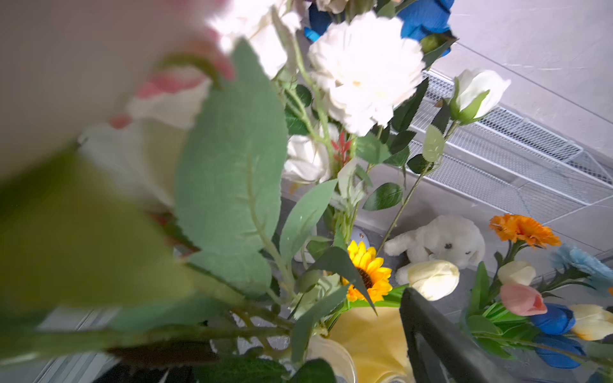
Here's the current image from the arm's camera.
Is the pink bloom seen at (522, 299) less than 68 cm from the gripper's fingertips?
Yes

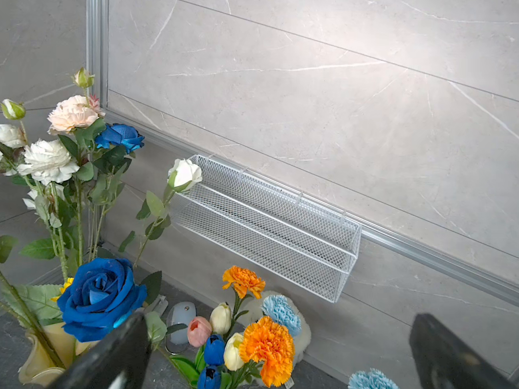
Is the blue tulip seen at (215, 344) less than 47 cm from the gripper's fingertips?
Yes

